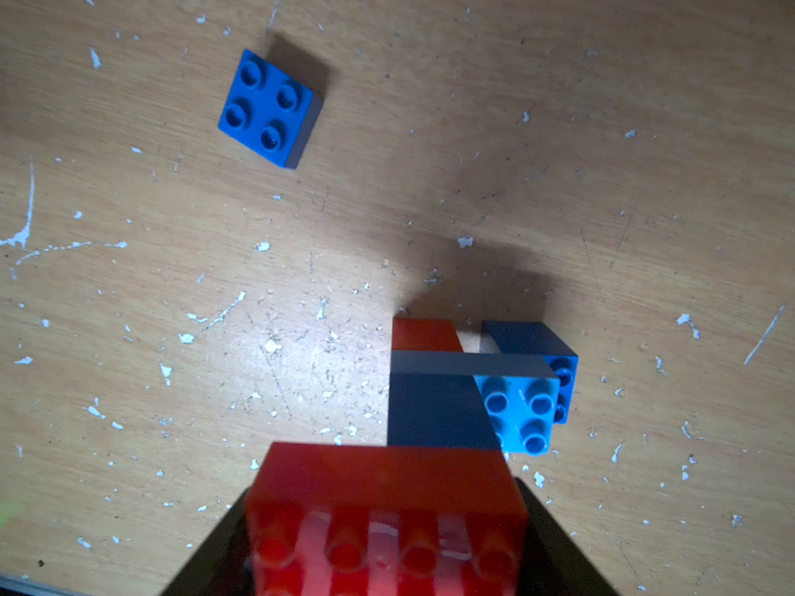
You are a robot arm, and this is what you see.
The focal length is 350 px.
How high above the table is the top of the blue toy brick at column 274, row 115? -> Approx. 23 mm
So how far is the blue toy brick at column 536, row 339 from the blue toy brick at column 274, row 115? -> Approx. 148 mm
